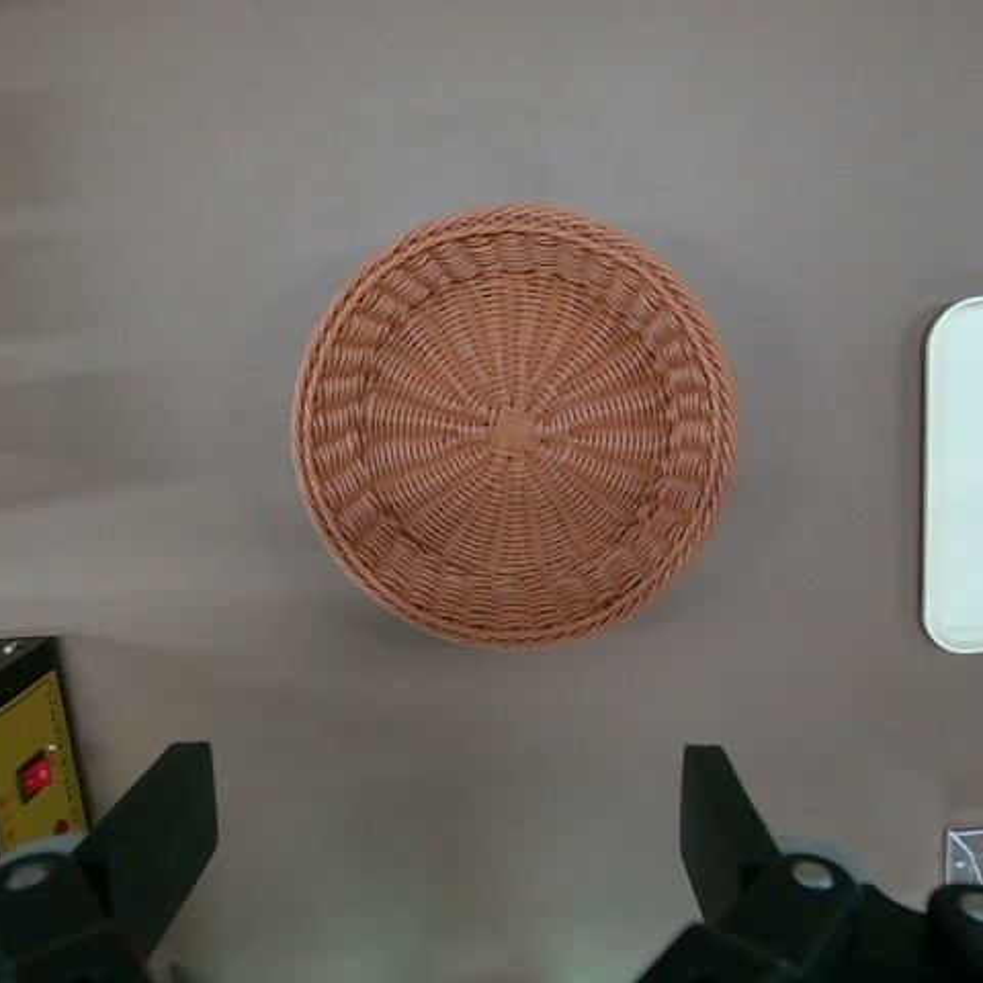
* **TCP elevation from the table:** 427 millimeters
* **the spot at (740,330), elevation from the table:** 0 millimeters
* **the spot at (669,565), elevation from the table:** 53 millimeters
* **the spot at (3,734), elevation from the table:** 80 millimeters
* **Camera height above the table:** 576 millimeters
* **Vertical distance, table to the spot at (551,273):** 16 millimeters
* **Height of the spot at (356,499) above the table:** 29 millimeters
